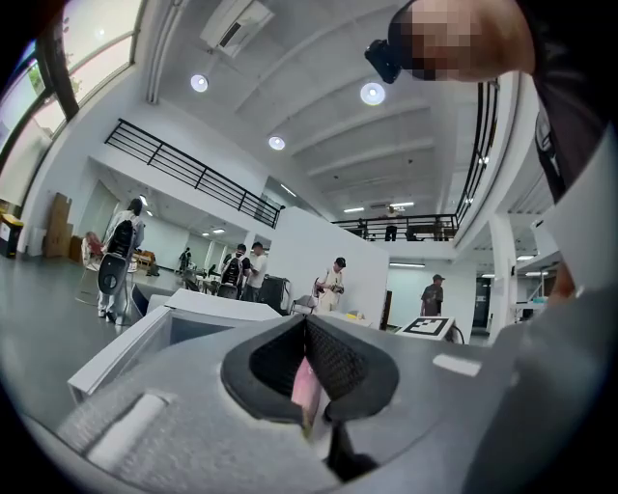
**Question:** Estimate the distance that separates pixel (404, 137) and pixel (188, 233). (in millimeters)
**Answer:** 8206 millimeters

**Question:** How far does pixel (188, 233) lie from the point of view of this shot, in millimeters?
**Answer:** 4714 millimeters

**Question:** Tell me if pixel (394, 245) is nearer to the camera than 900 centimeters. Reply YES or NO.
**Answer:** YES

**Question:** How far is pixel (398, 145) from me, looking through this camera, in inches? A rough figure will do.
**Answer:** 146 inches

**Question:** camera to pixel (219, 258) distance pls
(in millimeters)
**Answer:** 5598 millimeters

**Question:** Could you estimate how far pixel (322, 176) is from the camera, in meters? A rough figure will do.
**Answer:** 5.88 meters

